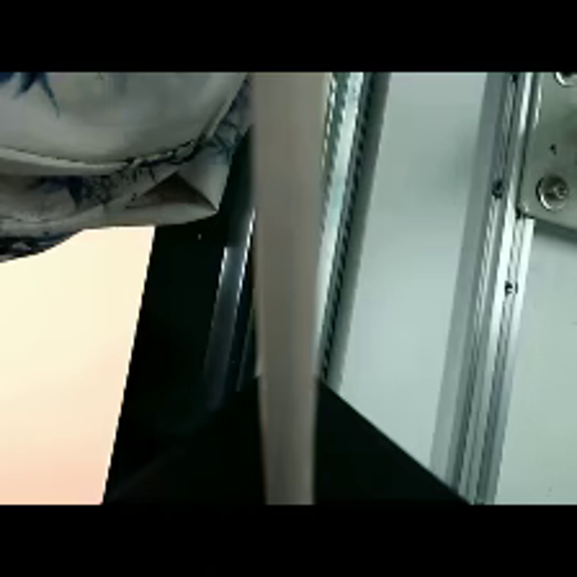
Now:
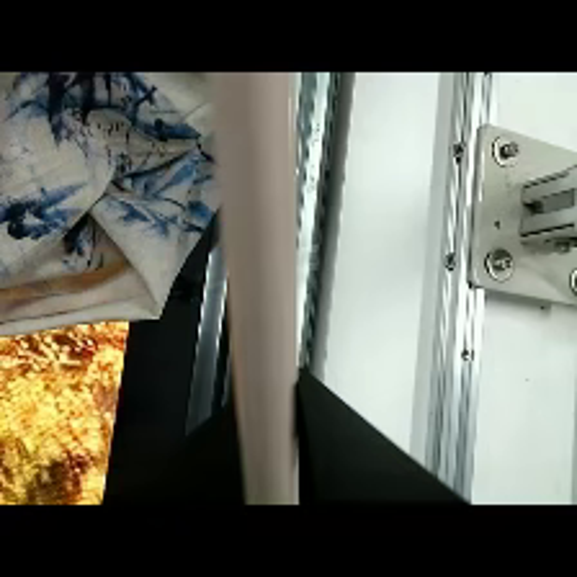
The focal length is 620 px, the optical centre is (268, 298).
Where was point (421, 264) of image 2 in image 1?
[466, 189]
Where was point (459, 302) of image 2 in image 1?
[505, 231]
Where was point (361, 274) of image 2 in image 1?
[401, 196]
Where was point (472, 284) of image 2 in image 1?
[521, 212]
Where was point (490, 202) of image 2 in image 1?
[547, 123]
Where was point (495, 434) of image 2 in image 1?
[536, 374]
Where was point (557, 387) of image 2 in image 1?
out of view
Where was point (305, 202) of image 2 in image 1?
[344, 116]
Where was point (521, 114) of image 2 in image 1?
out of view
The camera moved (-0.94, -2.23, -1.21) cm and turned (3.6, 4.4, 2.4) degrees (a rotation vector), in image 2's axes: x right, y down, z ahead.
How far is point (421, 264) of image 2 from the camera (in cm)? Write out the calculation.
Same point in image 1: (466, 189)
Lens distortion: small
Corrected for the turn = (466, 189) rotated by (-3.6, -4.4, -2.4) degrees = (409, 224)
Parallax in y = 224 - 264 = -40 px
Pixels from centre = 224 - 298 = -74 px
Depth = (focal length * move down - pixels from centre * move ahead) / parallax = (620 * (-2.23) - (-74) * (-1.21)) / (-40) = (-1382.6 - 89.54) / (-40) = -1472.14 / (-40) = 36.8 cm
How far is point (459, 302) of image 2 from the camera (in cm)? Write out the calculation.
Same point in image 1: (505, 231)
Lens distortion: small
Corrected for the turn = (505, 231) rotated by (-3.6, -4.4, -2.4) degrees = (449, 263)
Parallax in y = 263 - 302 = -39 px
Pixels from centre = 263 - 298 = -35 px
Depth = (focal length * move down - pixels from centre * move ahead) / parallax = (620 * (-2.23) - (-35) * (-1.21)) / (-39) = (-1382.6 - 42.35) / (-39) = -1424.95 / (-39) = 36.5 cm
